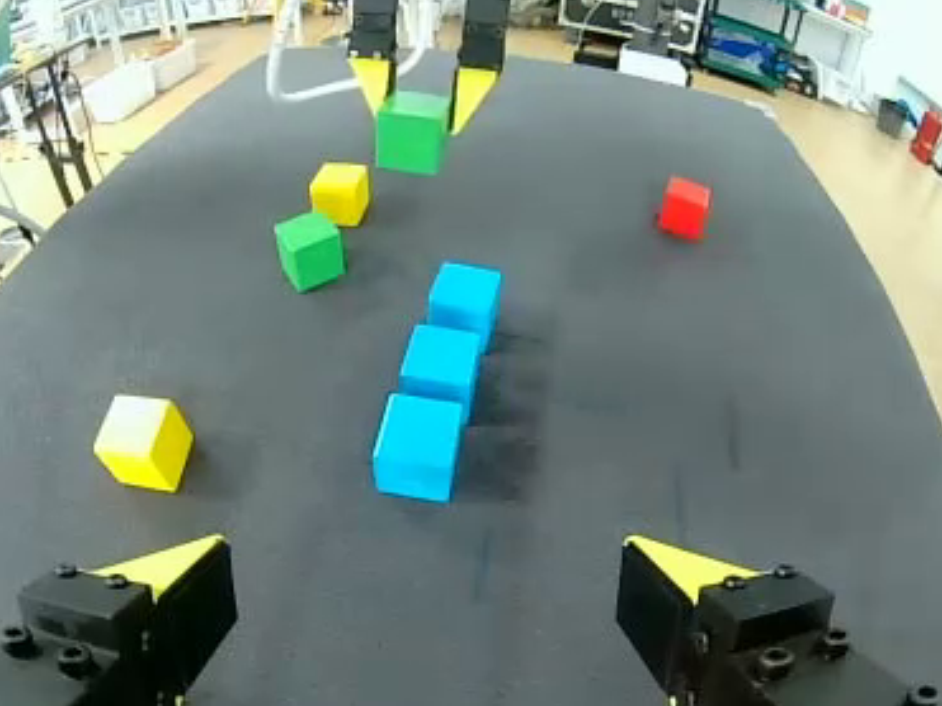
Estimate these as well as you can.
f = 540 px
**Seen from the camera, does reaching the green cube at [308, 237] from its left put the hand between the red cube at [686, 209] and the green cube at [308, 237]?**
no

**Trimming the image upward from its lower edge, which of the green cube at [308, 237] or the light blue cube at [420, 432] is the last to be trimmed off?**
the green cube

**Of the two ends of the x-interval covering the yellow cube at [143, 440] and the green cube at [308, 237], which, right or left, is set by the green cube at [308, 237]?**
right

**Going to the yellow cube at [143, 440] after the red cube at [686, 209], would the gripper head right or left?**
left

